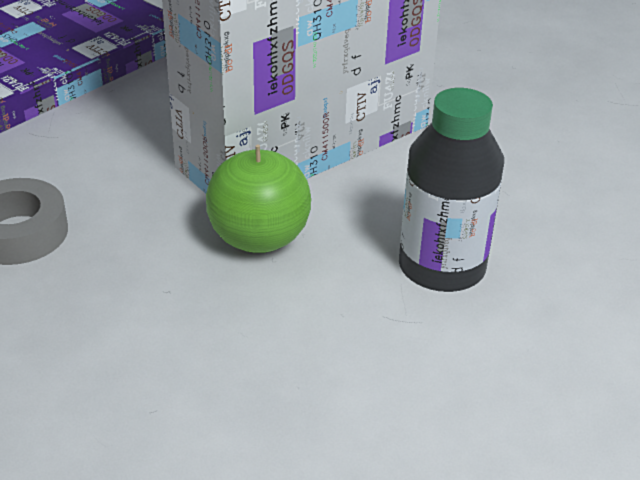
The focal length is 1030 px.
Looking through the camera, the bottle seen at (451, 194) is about 53.3 cm away.
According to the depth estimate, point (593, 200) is 64.6 cm from the camera.
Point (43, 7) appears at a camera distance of 78.3 cm.
